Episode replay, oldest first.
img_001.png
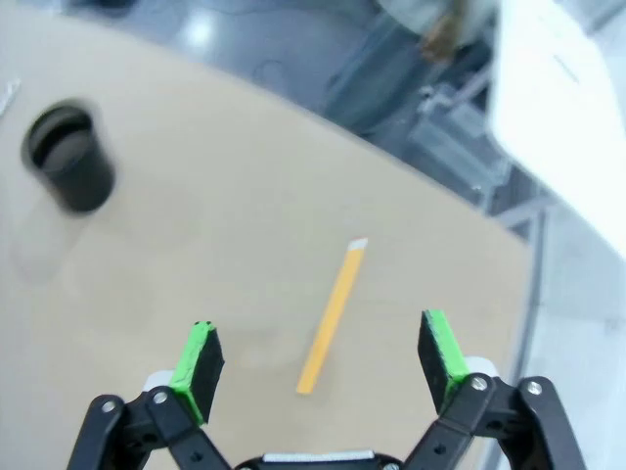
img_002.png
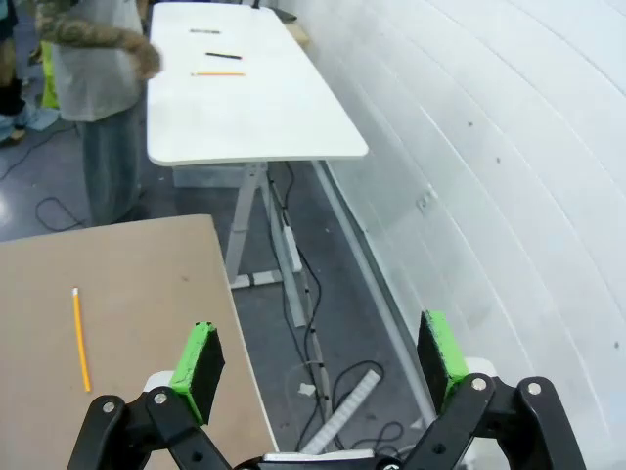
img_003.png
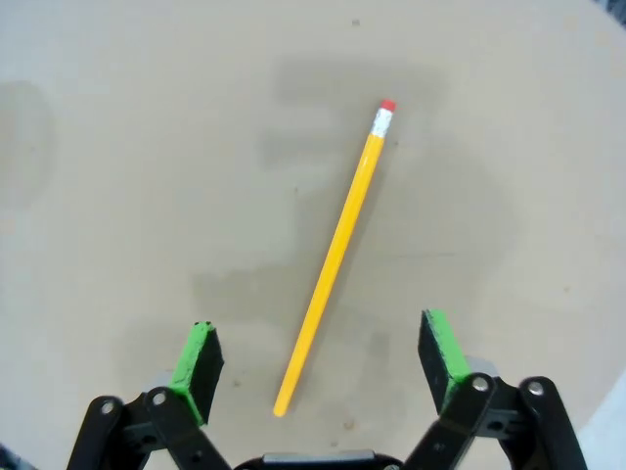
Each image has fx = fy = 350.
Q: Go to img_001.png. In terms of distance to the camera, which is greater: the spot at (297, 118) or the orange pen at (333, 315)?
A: the spot at (297, 118)
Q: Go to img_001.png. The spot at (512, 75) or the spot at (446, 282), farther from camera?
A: the spot at (512, 75)
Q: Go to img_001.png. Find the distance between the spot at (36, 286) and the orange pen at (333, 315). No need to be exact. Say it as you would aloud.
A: thirty-three centimetres
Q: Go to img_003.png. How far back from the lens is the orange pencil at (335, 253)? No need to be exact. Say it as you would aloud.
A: seventeen centimetres
